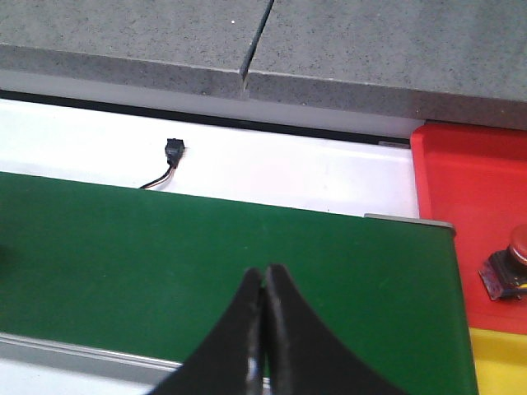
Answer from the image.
TCP-closest the yellow tray at (x=499, y=361) or the belt at (x=123, y=255)	the belt
fingers to the red tray at (x=470, y=188) forward along the approach axis	34.8 cm
the red tray at (x=470, y=188) offset left or right of the jaws	23.8 cm to the right
